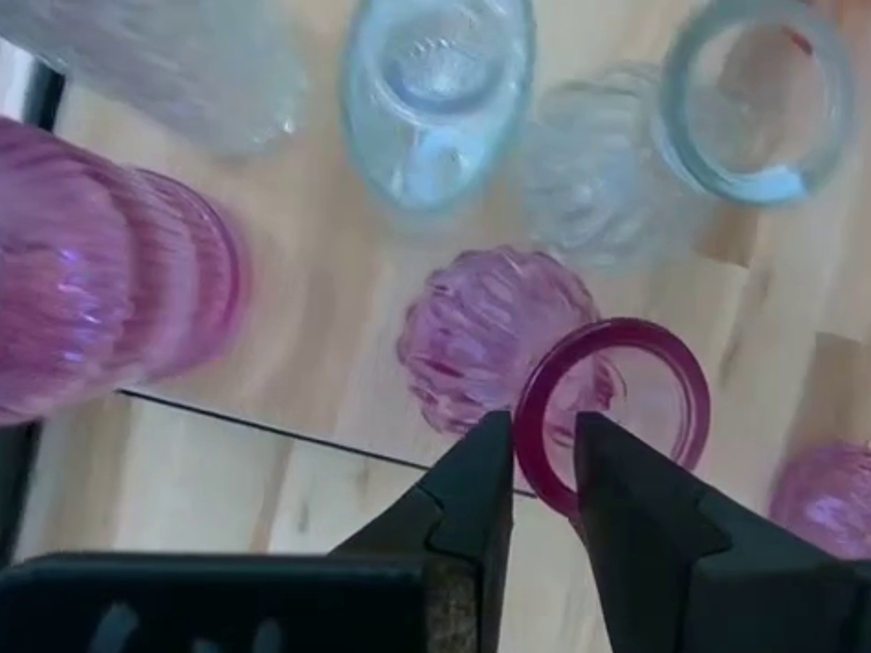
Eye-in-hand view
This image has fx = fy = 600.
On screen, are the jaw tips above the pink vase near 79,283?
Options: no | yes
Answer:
no
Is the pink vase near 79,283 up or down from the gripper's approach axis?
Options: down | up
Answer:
up
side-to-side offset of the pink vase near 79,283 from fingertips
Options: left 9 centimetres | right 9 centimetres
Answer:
left 9 centimetres
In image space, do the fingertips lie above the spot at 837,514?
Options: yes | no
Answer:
yes
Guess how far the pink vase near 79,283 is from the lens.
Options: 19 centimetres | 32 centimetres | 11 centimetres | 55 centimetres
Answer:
11 centimetres
